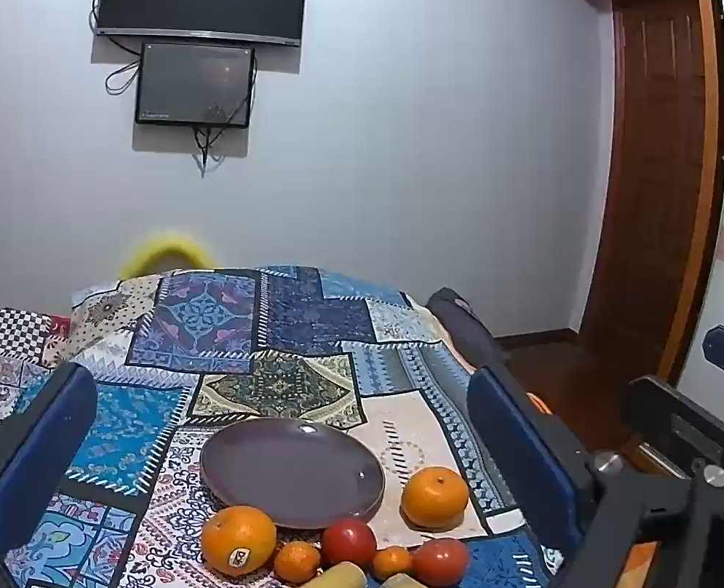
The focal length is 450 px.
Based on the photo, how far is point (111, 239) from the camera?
1.42 metres

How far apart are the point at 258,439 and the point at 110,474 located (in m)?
0.18

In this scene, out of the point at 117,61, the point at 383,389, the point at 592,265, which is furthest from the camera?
the point at 592,265

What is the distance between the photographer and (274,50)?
141.2 centimetres

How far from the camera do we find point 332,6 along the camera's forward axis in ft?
4.67

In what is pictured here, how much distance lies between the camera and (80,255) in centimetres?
139.5

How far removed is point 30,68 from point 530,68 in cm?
212.2

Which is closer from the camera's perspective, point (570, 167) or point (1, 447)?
point (1, 447)

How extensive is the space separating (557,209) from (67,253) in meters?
2.24

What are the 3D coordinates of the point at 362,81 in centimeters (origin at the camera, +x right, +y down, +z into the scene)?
(2.3, -79.8, 156.7)

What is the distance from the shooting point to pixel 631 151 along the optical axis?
6.414 ft

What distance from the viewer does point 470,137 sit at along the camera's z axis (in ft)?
5.94

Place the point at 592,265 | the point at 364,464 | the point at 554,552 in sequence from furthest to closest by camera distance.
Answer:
the point at 592,265 > the point at 364,464 > the point at 554,552

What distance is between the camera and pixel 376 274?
186.3 centimetres

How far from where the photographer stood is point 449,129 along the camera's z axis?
5.777 ft

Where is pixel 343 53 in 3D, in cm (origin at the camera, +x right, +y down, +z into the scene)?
(-4.6, -89.3, 150.2)

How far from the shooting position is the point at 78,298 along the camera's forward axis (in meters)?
0.83

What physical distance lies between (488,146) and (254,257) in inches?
44.19

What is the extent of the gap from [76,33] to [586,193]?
8.173ft

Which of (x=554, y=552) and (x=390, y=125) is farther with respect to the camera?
(x=390, y=125)

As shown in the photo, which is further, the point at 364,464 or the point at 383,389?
the point at 383,389

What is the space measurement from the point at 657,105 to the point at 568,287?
1.10m

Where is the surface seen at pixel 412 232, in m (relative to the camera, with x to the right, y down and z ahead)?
(0.216, -0.253, 1.857)
